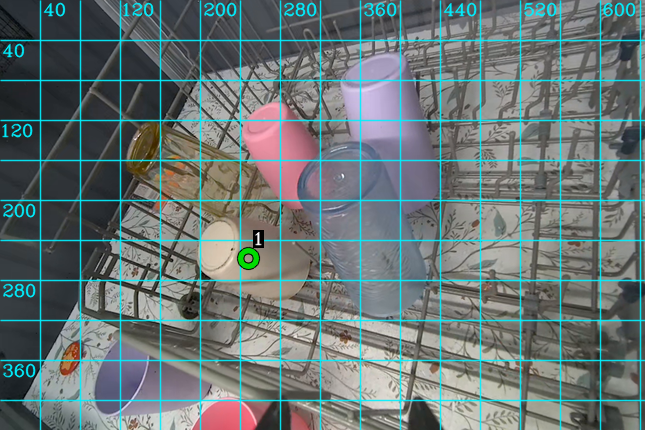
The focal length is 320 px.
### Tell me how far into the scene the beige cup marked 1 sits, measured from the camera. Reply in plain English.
11.7 in.

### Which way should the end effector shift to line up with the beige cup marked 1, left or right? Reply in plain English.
Left.

